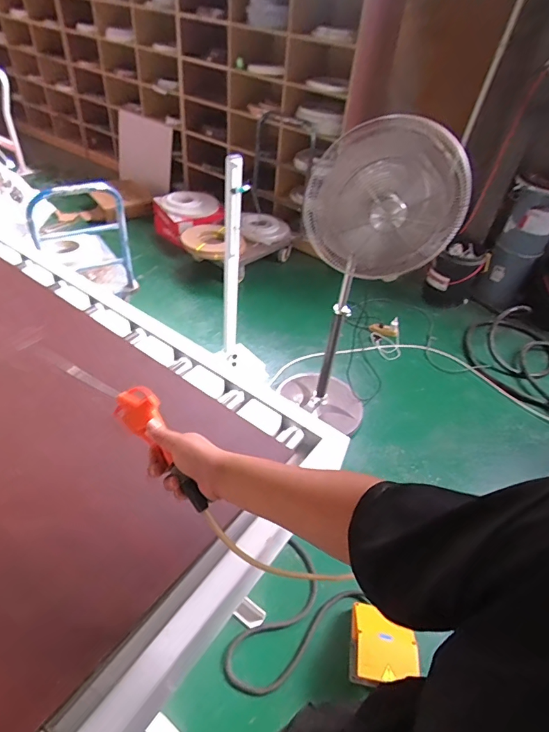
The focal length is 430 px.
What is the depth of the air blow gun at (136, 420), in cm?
64.5
